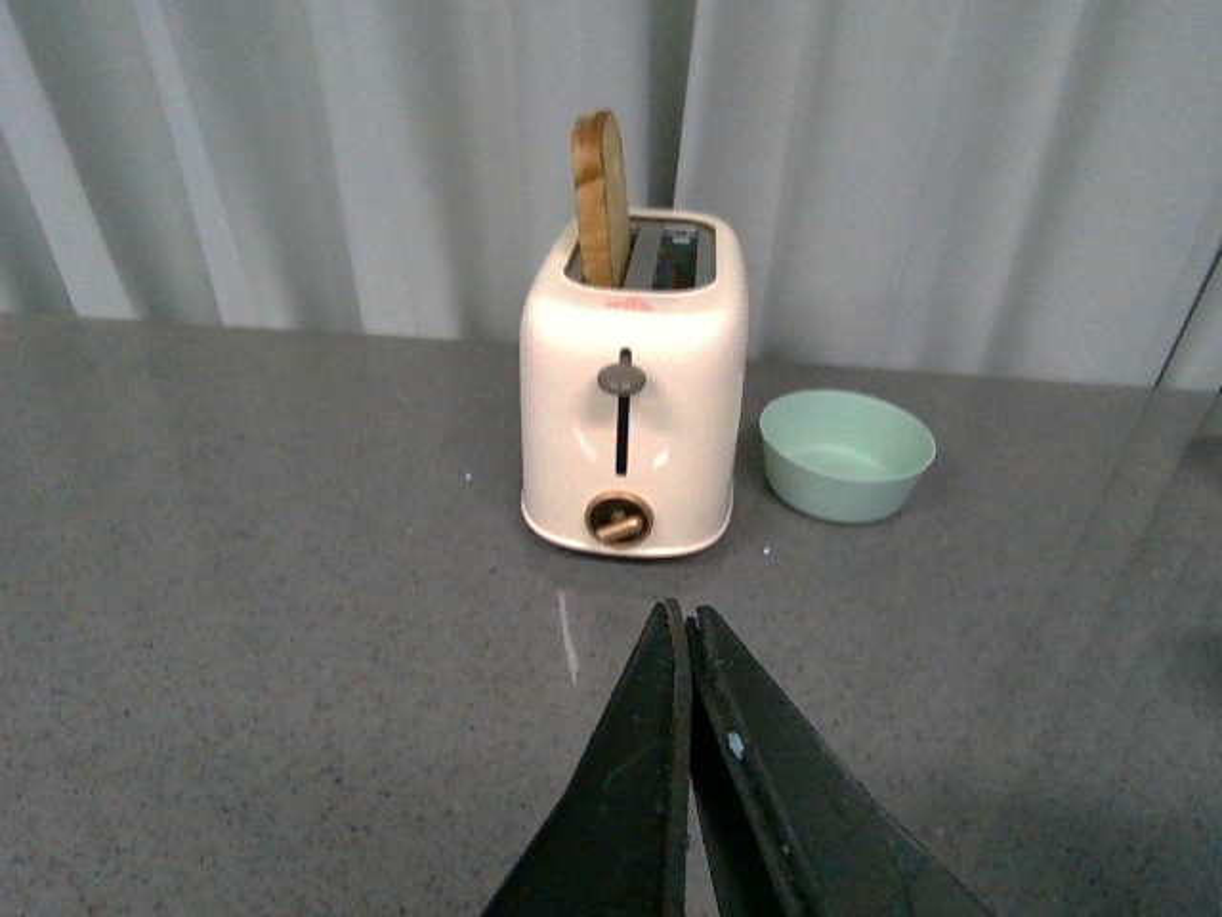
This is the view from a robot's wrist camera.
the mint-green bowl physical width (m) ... 0.113
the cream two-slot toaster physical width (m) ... 0.121
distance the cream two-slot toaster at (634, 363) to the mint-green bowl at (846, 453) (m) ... 0.260
